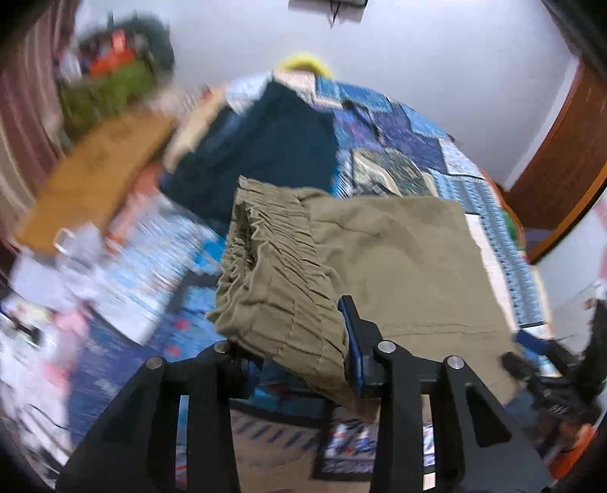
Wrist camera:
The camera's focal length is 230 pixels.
What's nearer the camera in this picture, the spot at pixel (162, 176) or the spot @ (410, 265)?
Answer:
The spot @ (410, 265) sits closer.
Of the spot at pixel (338, 179) and the spot at pixel (229, 316), is the latter farther from the camera?
Answer:
no
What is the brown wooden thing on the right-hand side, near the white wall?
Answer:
It looks like a wooden door.
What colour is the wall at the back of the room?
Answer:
Pale grey-white
Judge whether the spot at pixel (134, 168) lies more than 30 inches away from the camera.
Answer:
no
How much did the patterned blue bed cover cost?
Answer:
I can't tell from the photo what the bed cover cost.
